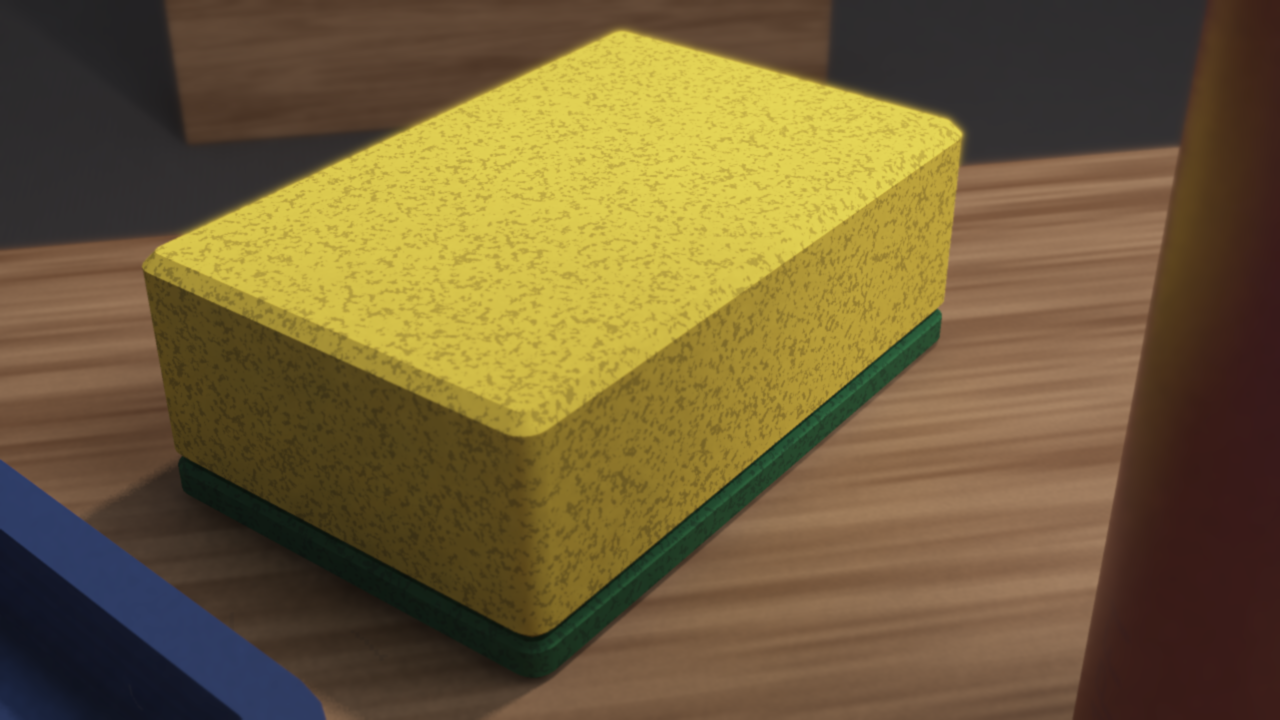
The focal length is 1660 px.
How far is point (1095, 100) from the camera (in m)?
2.113
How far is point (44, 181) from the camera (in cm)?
191.3
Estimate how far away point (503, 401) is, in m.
0.191
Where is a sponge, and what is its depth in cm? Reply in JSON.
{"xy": [553, 332], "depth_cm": 20.4}
